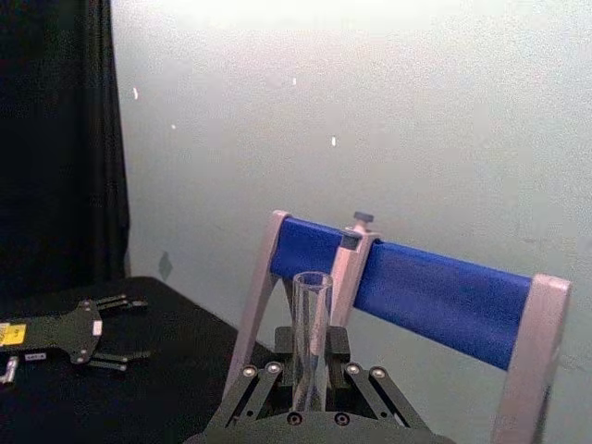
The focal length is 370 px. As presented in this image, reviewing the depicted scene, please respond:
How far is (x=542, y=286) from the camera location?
0.248 meters

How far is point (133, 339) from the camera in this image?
63.8cm

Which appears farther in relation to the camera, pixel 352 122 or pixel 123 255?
pixel 123 255

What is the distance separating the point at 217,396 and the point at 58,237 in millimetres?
680

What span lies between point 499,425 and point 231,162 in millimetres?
541

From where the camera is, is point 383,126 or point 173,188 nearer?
point 383,126

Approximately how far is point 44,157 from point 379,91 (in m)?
0.829

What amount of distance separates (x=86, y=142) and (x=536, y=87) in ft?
3.186

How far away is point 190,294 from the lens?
0.813 meters

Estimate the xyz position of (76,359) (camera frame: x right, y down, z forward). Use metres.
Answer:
(-0.222, 0.140, 0.368)

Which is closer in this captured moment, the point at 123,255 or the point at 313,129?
the point at 313,129

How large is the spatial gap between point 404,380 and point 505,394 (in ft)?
0.740

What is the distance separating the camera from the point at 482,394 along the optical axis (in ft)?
1.306

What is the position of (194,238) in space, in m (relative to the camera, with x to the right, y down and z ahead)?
(-0.211, 0.034, 0.776)

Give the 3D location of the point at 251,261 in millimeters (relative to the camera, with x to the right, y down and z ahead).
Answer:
(-76, 70, 653)

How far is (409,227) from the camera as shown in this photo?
17.24 inches

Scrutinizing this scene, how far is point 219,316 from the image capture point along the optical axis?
73.9 cm

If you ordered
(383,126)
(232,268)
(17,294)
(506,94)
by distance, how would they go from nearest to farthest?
(506,94), (383,126), (232,268), (17,294)

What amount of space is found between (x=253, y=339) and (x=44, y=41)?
34.16 inches

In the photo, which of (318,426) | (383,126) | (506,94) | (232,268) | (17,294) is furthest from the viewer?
(17,294)

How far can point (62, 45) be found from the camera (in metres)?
0.861

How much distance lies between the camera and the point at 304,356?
0.141 metres

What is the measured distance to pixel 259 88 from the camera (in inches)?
23.04
